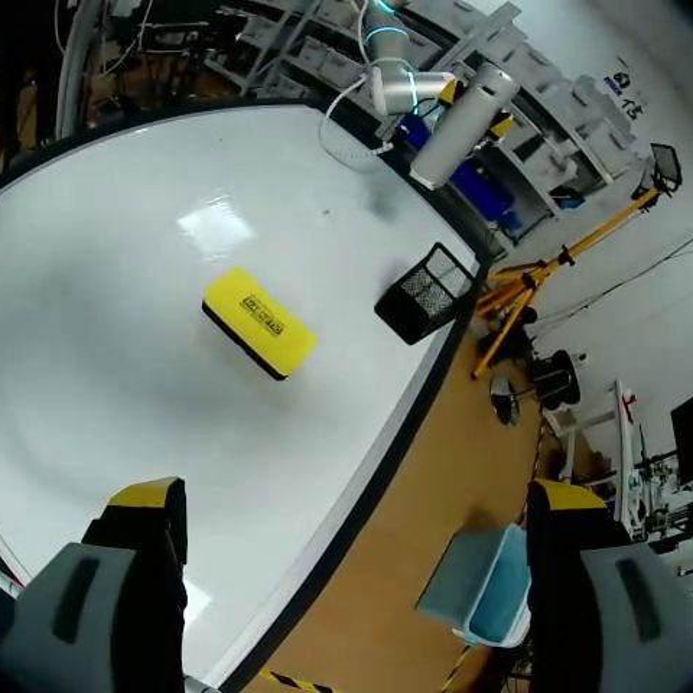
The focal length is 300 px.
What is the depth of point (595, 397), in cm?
233.5
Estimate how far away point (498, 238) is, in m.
1.725
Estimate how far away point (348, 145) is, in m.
0.563
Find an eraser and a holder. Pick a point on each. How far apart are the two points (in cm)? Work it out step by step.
Eraser: pixel (260, 322), depth ≈ 25.8 cm
Holder: pixel (429, 293), depth ≈ 34.0 cm
Offset across the image ≈ 17.4 cm
Depth offset = 34.0 - 25.8 = 8.2 cm
Straight-line distance = sqrt(offset across the image^2 + depth offset^2) = sqrt(17.4^2 + 8.2^2) = 19.2 cm
